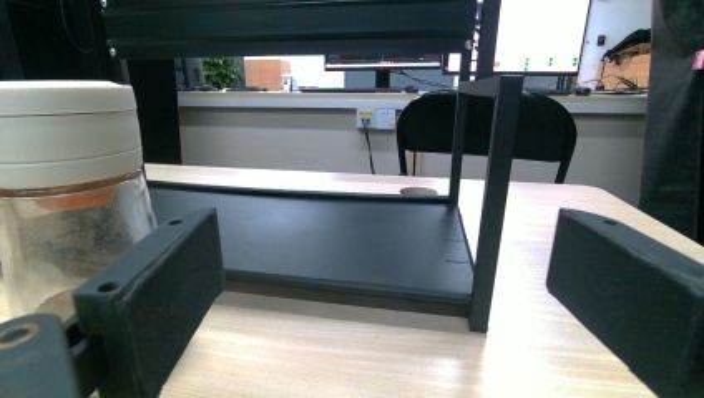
1. dist the spot at pixel column 278, row 259 to the spot at pixel column 364, row 42? (Unit: millimetres)
211 millimeters
2. Estimate depth: the spot at pixel column 369, row 309. (Unit: millimetres)
232 millimeters
3. How much deeper does the spot at pixel column 364, row 42 sit in the image than the spot at pixel column 278, row 259? (Unit: millimetres)
59 millimeters
4. How far would I have to move to get from the spot at pixel column 601, row 106 to the spot at pixel column 25, row 47 in a straight line? (Unit: millimetres)
2115 millimeters
5. Does the spot at pixel column 392, row 229 fall at a range of less than 130 millimeters from the camera? Answer yes or no.
no
6. Tell me if the spot at pixel column 193, row 176 is farther away than the spot at pixel column 25, row 47. Answer yes or no.
no
